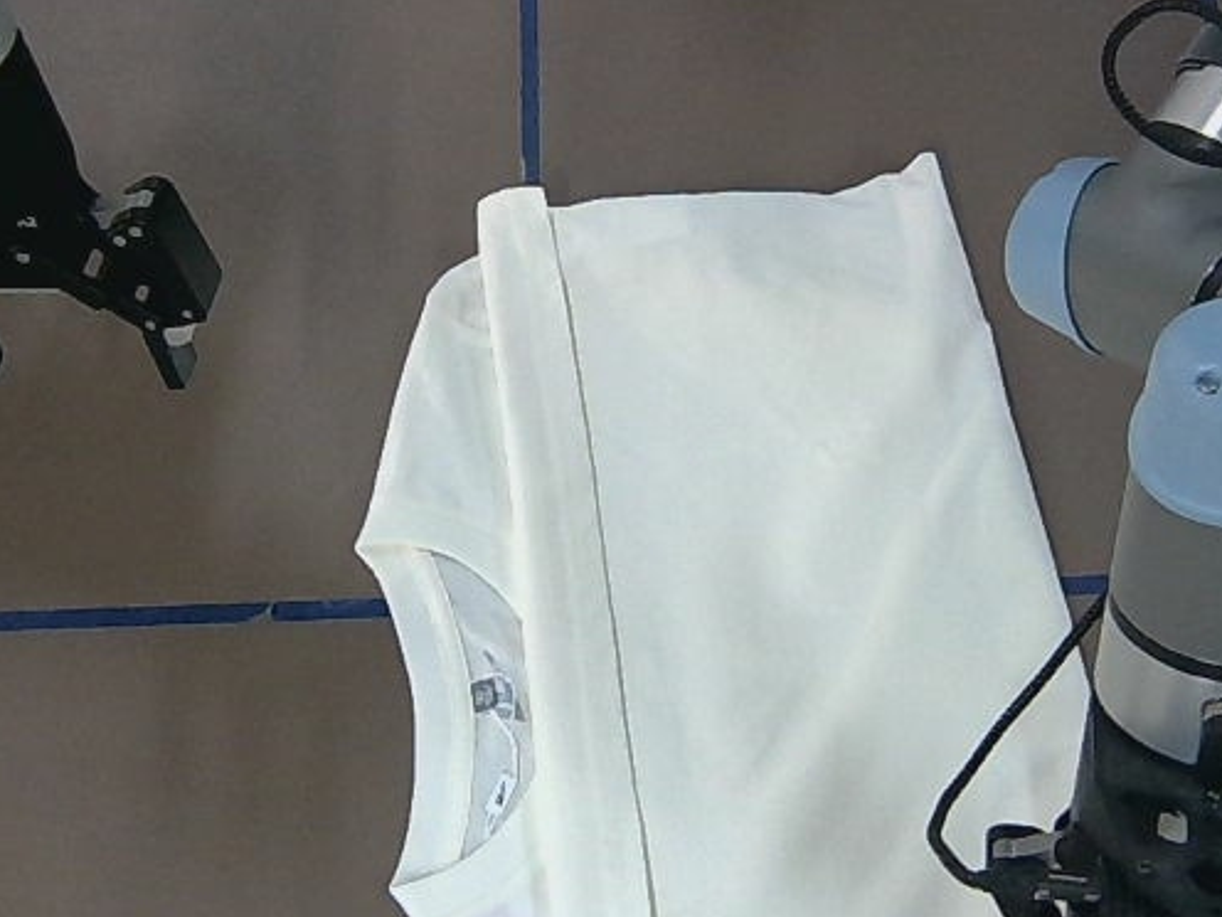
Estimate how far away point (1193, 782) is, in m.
0.586
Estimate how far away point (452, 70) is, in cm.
96.3
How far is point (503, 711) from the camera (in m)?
0.807
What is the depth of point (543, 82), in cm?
96.1
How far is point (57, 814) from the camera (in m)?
0.782
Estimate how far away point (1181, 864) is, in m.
0.562
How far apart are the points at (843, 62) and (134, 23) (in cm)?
40.4
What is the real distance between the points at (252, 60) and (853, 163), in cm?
34.3
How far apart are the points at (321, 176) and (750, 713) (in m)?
0.373
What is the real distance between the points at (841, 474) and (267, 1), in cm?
42.9
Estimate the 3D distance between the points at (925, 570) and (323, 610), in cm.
29.4
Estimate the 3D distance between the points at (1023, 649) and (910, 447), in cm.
11.7
